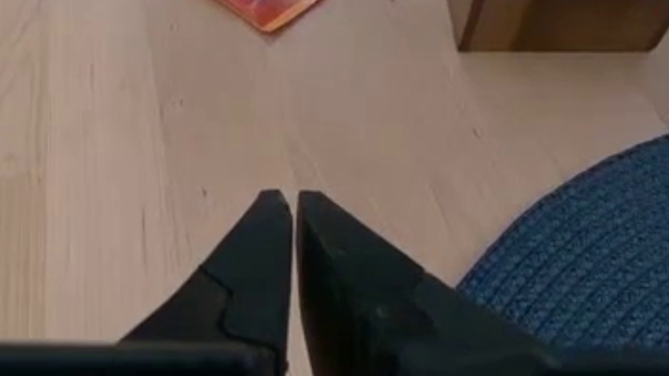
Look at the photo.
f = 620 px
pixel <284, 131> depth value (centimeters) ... 24.3
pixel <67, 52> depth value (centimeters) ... 26.1
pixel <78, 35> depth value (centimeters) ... 26.7
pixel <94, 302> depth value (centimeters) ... 19.9
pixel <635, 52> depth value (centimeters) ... 27.5
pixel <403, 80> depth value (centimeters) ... 26.1
